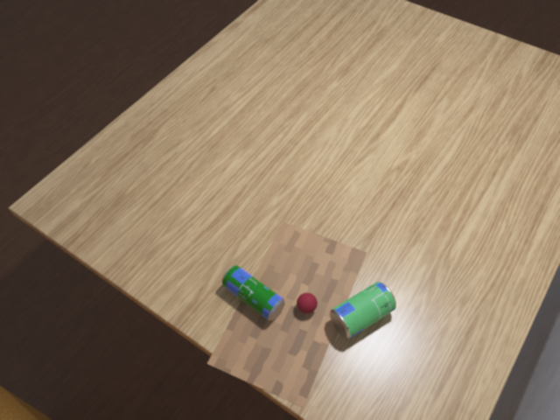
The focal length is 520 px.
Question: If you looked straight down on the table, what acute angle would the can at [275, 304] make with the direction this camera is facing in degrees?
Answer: 49°

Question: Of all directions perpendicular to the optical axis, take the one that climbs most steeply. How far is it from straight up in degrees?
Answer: 55°

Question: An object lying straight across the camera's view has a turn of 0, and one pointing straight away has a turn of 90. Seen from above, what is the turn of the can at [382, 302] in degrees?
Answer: 32°

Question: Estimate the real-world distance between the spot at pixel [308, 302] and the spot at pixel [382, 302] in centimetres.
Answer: 15cm

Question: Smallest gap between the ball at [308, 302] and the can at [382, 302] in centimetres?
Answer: 3cm

